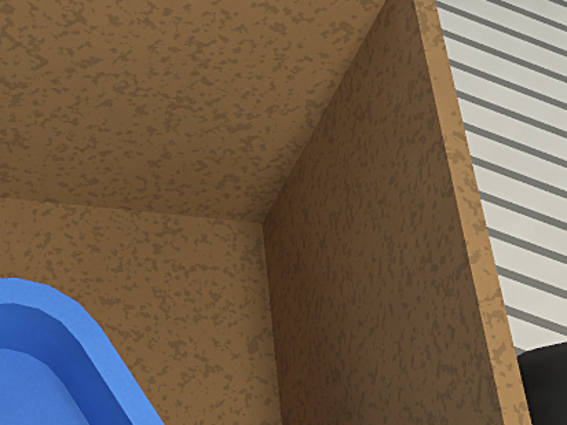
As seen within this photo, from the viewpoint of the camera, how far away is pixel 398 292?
381mm

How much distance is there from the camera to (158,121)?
18.16 inches

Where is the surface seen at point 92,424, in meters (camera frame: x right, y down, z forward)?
(-0.057, 0.063, 0.344)

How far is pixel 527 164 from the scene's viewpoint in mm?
611

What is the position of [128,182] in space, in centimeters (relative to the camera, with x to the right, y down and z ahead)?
(-6.6, -1.3, 49.4)

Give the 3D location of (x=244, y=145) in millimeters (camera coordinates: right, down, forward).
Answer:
(-16, -28, 480)

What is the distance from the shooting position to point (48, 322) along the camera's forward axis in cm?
31.7

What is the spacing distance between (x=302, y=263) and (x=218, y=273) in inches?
2.00

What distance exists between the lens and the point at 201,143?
18.74 inches

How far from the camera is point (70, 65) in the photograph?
428mm

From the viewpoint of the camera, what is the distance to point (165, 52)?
0.427m

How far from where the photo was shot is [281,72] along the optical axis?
0.443 metres

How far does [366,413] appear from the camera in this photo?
39.6cm
